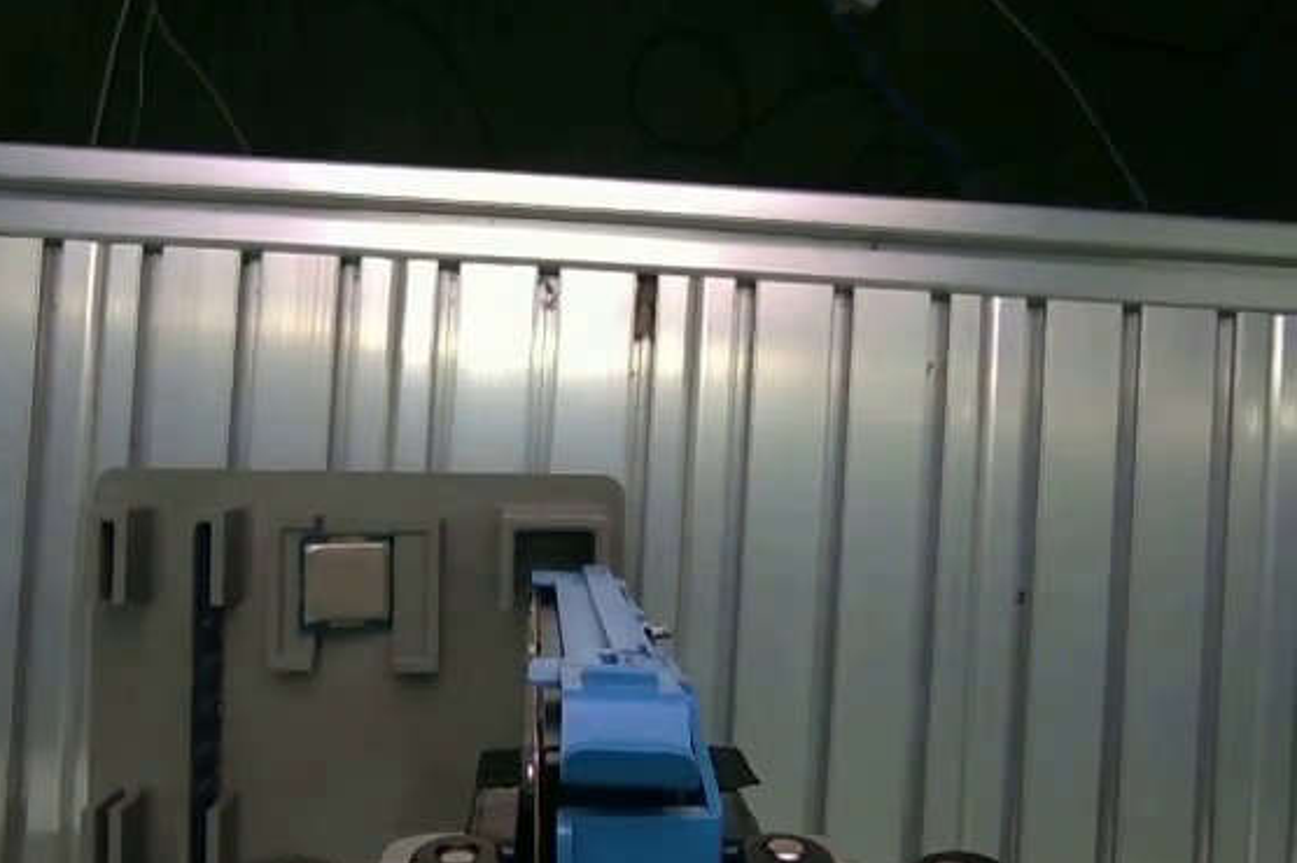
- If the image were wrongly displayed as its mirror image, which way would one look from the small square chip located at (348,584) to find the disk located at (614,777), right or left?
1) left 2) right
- 1
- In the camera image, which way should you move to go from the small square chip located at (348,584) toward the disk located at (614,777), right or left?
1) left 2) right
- 2
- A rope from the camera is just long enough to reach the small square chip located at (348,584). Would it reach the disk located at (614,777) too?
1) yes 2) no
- 1
